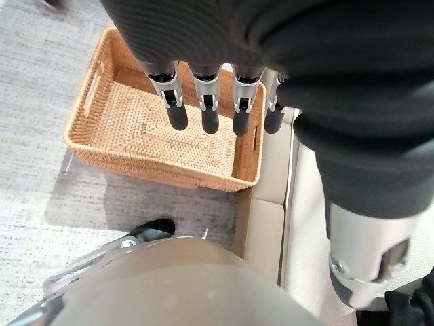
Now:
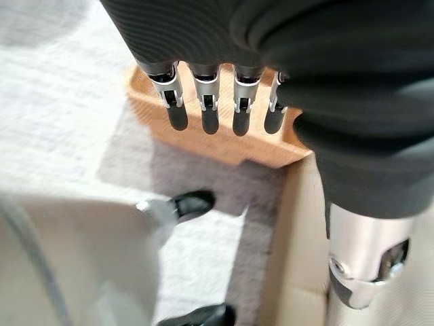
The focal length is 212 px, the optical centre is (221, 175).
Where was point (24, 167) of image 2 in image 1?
out of view
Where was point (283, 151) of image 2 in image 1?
[231, 182]
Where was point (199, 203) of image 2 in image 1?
[158, 233]
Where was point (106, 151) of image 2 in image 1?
[53, 190]
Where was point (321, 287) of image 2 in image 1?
hidden
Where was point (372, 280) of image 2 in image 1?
on the gripper
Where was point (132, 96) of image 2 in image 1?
[72, 147]
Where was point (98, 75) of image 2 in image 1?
[38, 109]
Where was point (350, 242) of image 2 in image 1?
on the gripper
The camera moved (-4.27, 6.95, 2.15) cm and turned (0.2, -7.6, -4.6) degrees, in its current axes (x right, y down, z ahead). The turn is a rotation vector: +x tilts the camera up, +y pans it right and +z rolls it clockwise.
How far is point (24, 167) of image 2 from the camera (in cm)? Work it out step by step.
Match in image 1: out of view, so can't triangulate
Depth ≈ 49.4 cm
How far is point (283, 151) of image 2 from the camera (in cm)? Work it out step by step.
Match in image 1: (231, 182)
Lens distortion: small
With the camera's turn undone = (231, 182) rotated by (-0.2, 7.6, 4.6) degrees = (259, 185)
Shift in y = 185 − 151 = 34 px
Pixels from centre = 185 − 175 = 10 px
Depth = (focal length × move down − pixels from centre × move ahead) / shift = (212 × 6.95 − 10 × 2.15) / 34 = (1473.4 − 21.5) / 34 = 1451.9 / 34 = 42.7 cm
